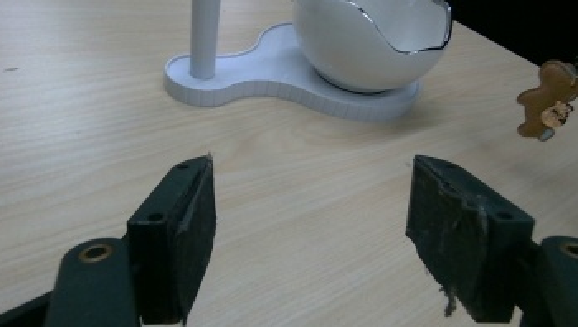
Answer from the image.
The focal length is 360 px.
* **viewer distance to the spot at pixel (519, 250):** 0.069 metres
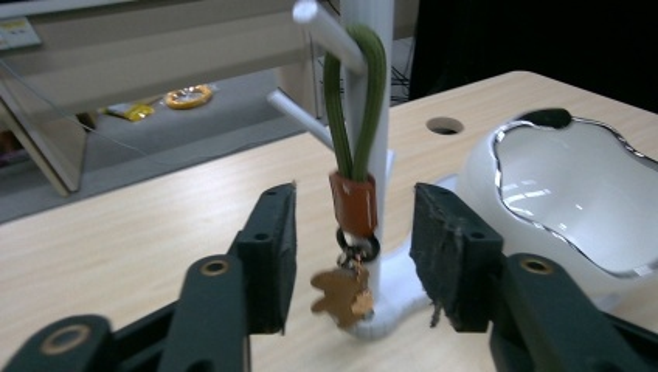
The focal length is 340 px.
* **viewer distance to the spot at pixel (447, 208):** 0.087 metres
